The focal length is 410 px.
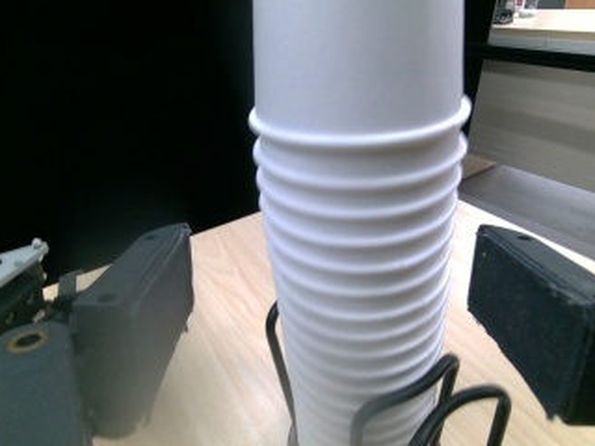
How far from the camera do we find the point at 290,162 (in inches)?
5.73

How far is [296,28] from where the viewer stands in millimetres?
124

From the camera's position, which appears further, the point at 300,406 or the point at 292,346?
the point at 300,406

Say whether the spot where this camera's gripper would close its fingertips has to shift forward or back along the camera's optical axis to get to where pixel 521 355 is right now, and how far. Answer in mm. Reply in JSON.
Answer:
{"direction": "back", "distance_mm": 29}

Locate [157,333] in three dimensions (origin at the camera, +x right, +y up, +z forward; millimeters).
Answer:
(-28, -22, 79)

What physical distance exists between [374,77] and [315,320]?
0.347ft

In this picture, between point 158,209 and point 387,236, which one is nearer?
point 387,236

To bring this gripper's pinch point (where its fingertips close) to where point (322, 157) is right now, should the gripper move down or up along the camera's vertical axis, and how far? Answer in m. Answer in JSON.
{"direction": "up", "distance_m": 0.029}

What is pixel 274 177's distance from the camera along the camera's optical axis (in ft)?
0.51

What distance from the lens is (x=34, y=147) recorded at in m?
0.98

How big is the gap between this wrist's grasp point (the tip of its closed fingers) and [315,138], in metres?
0.04

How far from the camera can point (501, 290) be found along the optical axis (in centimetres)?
8.9

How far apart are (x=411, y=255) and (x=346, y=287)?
1.11 inches

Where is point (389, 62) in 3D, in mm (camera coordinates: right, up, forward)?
(28, 49, 122)

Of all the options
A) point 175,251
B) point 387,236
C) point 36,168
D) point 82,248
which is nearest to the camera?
point 175,251

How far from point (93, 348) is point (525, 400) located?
35.4cm

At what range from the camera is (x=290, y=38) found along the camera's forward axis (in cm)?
12.7

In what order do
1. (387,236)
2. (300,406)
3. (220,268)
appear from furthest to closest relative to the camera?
(220,268) > (300,406) > (387,236)

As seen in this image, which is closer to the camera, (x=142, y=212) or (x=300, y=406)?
(x=300, y=406)

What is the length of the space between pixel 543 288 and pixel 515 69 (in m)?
1.62

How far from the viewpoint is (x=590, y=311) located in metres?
0.07

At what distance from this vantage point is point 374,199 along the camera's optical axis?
0.463 feet

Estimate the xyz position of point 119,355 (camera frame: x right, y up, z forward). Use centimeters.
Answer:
(-3.0, -2.3, 6.9)

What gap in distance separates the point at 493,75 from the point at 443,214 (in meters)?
1.58

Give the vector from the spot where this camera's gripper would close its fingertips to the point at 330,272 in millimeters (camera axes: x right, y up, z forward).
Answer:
(5, -13, 46)

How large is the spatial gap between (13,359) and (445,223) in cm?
14.5

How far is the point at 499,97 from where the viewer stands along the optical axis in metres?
1.50
